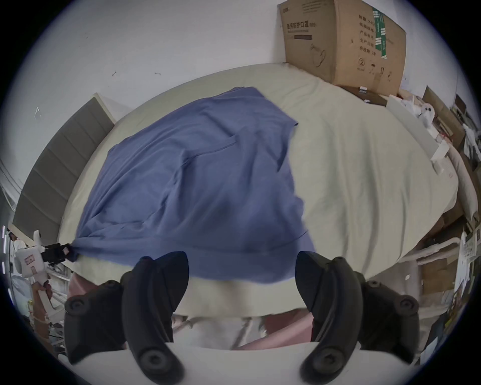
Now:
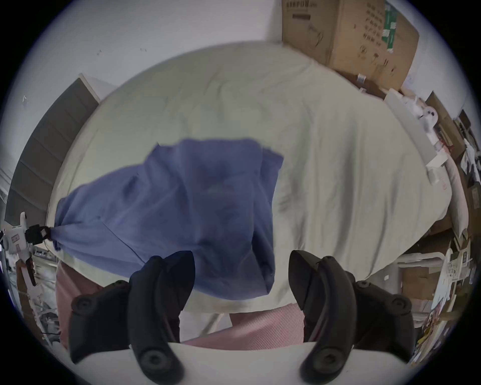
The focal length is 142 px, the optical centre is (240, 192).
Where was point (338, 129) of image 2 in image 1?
[354, 138]
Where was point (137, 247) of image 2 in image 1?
hidden
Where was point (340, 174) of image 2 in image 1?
[363, 174]
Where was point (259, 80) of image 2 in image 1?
[280, 102]
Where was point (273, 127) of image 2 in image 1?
[304, 141]
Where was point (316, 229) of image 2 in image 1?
[354, 220]
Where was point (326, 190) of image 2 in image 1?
[355, 188]
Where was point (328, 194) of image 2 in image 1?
[357, 191]
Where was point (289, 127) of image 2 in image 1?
[316, 141]
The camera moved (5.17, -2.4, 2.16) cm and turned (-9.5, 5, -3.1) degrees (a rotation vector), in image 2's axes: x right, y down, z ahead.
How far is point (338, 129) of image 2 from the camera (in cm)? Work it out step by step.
In image 1: (354, 138)
Lens distortion: too large to triangulate
Depth: about 20.2 cm
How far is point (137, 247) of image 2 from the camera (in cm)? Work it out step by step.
In image 1: hidden, so can't triangulate
Depth: about 16.8 cm
